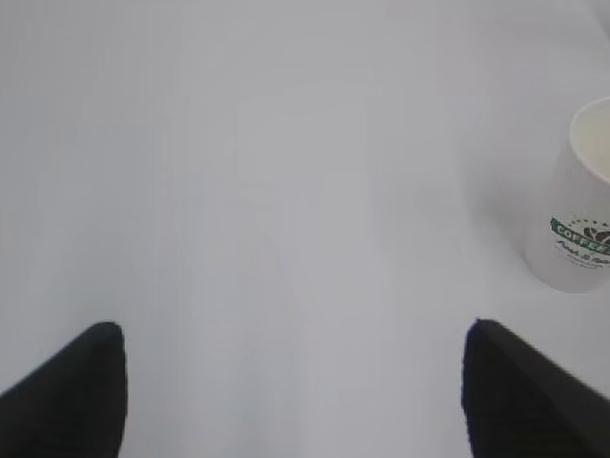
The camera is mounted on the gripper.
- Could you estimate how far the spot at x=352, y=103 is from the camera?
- Approximately 52.5 centimeters.
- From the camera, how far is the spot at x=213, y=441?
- Approximately 34.1 centimeters.
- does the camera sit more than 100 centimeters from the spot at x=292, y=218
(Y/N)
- N.
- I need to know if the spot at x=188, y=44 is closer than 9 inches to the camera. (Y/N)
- N.
